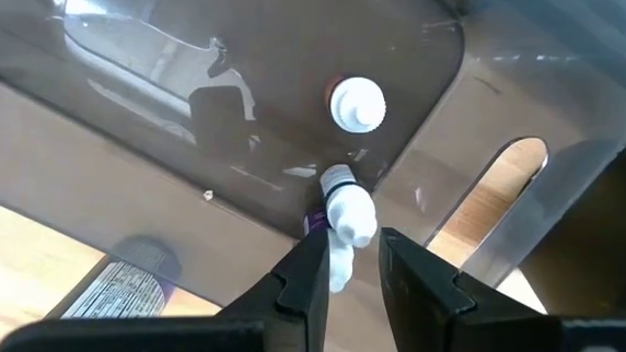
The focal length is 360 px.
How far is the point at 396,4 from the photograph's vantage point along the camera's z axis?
0.139 meters

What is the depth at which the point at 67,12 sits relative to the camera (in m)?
0.135

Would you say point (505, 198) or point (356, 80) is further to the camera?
point (505, 198)

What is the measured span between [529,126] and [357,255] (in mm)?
99

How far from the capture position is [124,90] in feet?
0.474

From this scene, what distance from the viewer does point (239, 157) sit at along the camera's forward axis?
0.509 feet

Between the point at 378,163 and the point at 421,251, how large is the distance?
78 millimetres

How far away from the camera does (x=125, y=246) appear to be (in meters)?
0.165

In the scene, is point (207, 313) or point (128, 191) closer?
point (128, 191)

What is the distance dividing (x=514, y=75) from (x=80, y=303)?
194mm

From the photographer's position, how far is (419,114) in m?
0.153

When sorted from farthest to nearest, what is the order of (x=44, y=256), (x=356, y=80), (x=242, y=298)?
(x=44, y=256)
(x=356, y=80)
(x=242, y=298)

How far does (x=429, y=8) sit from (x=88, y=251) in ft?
0.606

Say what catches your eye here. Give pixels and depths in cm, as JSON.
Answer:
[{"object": "small white-capped food coloring bottle", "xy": [348, 219], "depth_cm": 11.1}, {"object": "grey tray", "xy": [186, 113], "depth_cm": 14.9}]

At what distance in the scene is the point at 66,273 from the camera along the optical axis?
16.9cm

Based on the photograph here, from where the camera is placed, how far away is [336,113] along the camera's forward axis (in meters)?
0.113

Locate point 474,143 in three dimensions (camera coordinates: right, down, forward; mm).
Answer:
(73, -15, 158)

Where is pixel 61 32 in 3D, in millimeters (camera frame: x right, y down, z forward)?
(-96, -55, 137)
